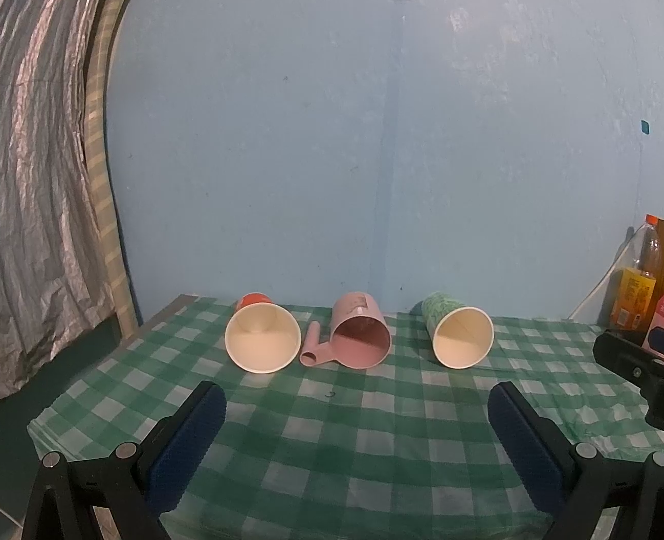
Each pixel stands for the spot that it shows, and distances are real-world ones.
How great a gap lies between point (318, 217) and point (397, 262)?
15.1 centimetres

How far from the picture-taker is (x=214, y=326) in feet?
1.48

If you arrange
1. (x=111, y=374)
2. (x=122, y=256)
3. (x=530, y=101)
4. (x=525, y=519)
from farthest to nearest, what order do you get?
(x=122, y=256), (x=530, y=101), (x=111, y=374), (x=525, y=519)

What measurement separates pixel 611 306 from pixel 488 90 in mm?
531

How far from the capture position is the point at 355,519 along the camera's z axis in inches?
7.06

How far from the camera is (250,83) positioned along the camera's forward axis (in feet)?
1.47

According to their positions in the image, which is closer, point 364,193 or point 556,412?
point 556,412

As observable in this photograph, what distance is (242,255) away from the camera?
53.6 centimetres

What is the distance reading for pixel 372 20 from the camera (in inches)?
15.68

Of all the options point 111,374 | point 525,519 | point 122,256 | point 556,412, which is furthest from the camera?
point 122,256

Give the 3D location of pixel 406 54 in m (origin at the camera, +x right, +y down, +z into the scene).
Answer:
(0.112, -0.354, 0.413)

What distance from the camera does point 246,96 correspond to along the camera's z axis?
45.7cm

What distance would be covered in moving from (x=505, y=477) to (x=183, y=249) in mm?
593

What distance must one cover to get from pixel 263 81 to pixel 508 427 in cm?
54.5

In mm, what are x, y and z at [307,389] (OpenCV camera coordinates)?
(-29, 132, 333)

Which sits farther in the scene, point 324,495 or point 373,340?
point 373,340

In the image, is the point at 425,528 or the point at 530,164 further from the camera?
the point at 530,164

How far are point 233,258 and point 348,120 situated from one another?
304 millimetres

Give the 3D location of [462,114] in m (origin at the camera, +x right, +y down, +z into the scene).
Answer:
(0.205, -0.257, 0.435)

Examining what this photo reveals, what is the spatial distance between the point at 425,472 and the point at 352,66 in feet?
1.79

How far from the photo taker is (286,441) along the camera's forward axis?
0.840ft

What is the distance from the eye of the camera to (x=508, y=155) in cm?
44.6

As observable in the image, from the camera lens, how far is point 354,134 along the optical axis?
464 mm
